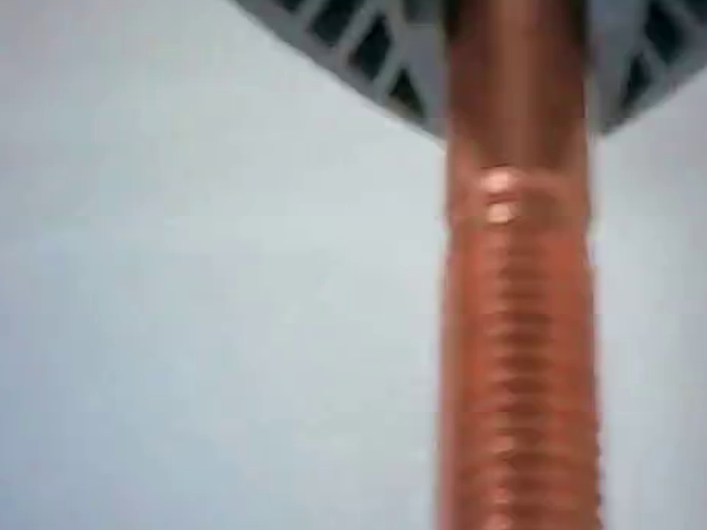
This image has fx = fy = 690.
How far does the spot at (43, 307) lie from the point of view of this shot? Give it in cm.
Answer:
17.4 centimetres.
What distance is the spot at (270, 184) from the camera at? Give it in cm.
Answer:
16.9 centimetres.
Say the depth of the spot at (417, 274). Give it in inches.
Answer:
7.3 inches.
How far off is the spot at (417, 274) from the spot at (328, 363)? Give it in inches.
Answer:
1.4 inches.
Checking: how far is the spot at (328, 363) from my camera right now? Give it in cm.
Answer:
19.3 centimetres.
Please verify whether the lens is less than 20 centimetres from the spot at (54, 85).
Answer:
Yep.
